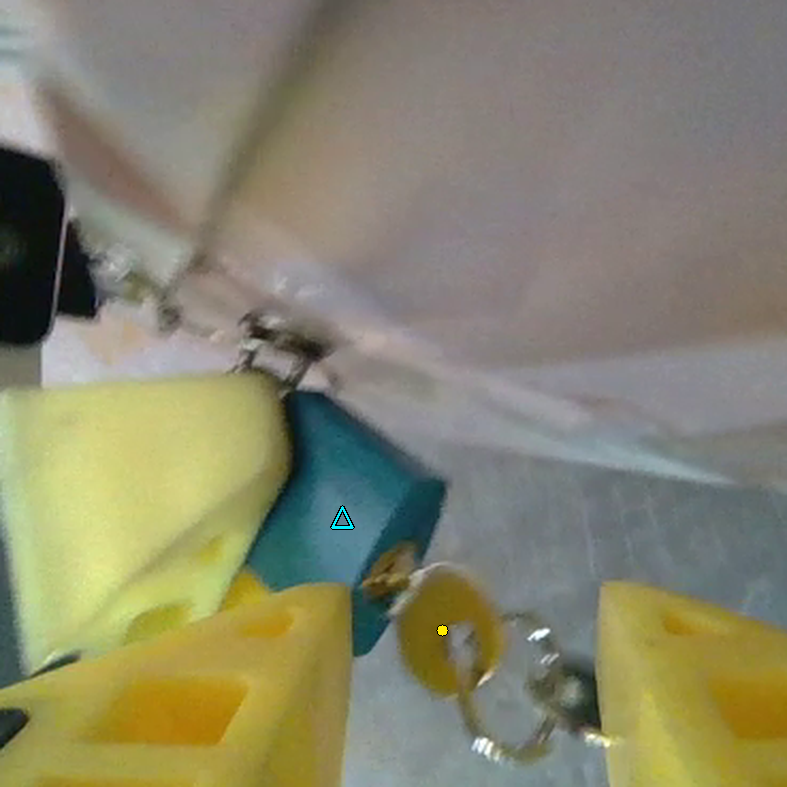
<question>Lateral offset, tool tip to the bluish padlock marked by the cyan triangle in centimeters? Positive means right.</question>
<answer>-1.6</answer>
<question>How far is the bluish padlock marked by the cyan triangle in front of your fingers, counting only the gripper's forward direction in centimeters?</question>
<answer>0.8</answer>
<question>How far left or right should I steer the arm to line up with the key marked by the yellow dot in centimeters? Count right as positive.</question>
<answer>-0.4</answer>
